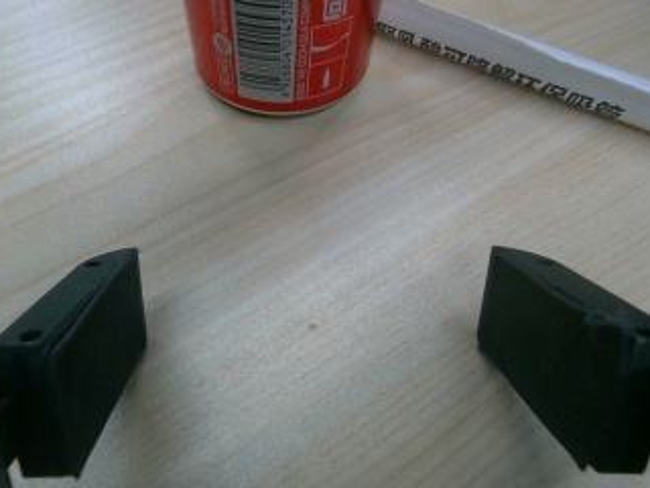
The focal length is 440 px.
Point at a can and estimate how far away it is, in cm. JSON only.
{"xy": [281, 49], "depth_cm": 11.2}
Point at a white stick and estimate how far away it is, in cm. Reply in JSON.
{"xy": [604, 90], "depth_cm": 13.5}
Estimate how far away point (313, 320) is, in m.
0.106
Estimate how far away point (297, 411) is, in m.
0.096
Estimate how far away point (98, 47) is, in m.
0.152
